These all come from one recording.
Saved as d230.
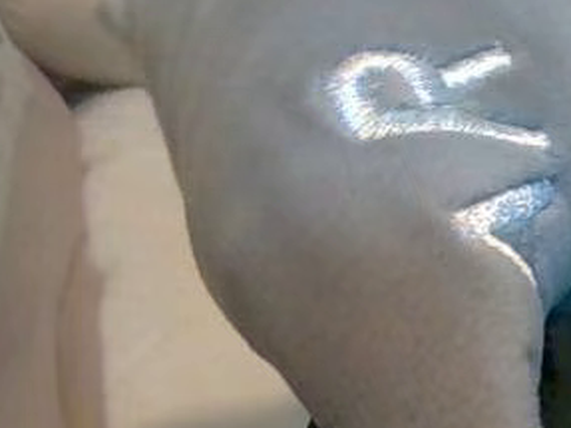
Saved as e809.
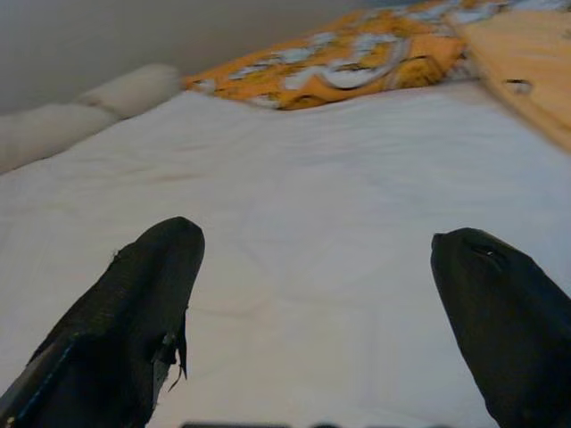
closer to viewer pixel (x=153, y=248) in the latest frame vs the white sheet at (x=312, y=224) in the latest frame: pixel (x=153, y=248) in the latest frame
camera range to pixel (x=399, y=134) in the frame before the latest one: 8.1 centimetres
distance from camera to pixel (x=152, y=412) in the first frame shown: 42.0 centimetres
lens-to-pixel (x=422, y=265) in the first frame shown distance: 6.5 centimetres
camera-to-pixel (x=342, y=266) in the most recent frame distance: 37.7 centimetres
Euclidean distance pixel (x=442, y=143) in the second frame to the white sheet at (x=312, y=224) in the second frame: 23.4 centimetres
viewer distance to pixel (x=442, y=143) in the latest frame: 52.1 centimetres
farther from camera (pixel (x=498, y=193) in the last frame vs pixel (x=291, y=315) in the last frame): pixel (x=498, y=193) in the last frame
